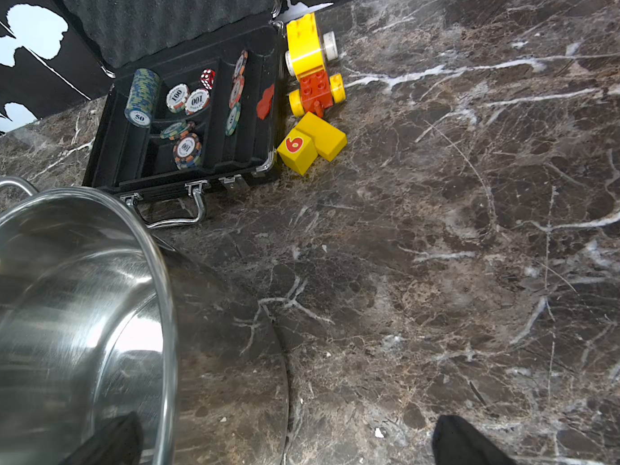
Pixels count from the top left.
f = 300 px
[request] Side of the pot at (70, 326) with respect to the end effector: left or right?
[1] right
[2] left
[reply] 2
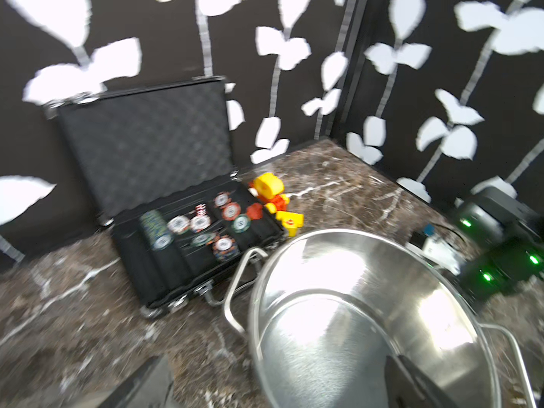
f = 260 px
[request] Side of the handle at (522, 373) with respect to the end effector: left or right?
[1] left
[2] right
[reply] 2
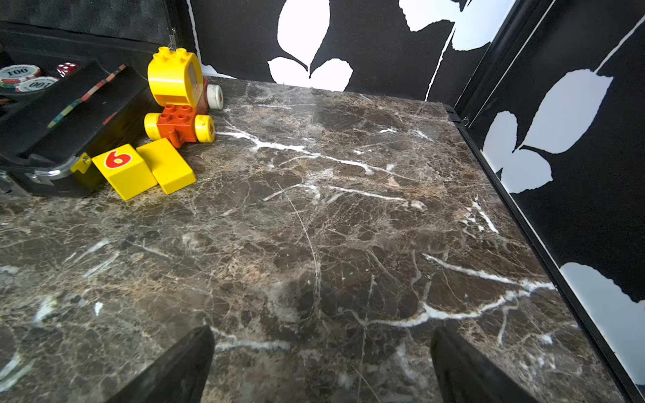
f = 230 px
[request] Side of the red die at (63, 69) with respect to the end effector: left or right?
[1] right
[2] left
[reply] 2
